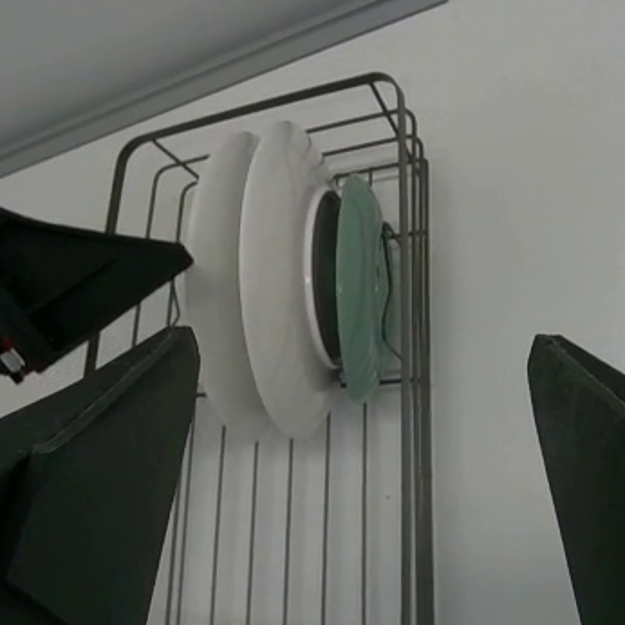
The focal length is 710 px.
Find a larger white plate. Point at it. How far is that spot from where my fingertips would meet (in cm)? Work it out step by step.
Where the fingertips would meet: pixel (357, 350), depth ≈ 14.9 cm
Larger white plate: pixel (288, 183), depth ≈ 41.0 cm
Forward = object depth − fingertip depth = 41.0 − 14.9 = 26.1 cm
Right of the fingertips ≈ -4.5 cm
Down from the fingertips ≈ -5.8 cm
Total distance = √(forward² + right² + down²) = √(26.1² + (-4.5)² + (-5.8)²) = 27.1 cm
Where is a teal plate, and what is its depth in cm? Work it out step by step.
Pixel: (363, 279)
Edge pixels: (363, 179), (363, 400)
Size in pixels = 400 − 179 = 221 px
Physical size ≈ 13.9 cm
Distance = focal length × physical size / size in pixels = 710 × 13.9 / 221 = 44.7 cm
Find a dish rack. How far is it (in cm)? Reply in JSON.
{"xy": [298, 544], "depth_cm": 50.7}
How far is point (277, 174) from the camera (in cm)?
40.5
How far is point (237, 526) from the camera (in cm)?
53.3
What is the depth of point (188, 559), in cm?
54.2
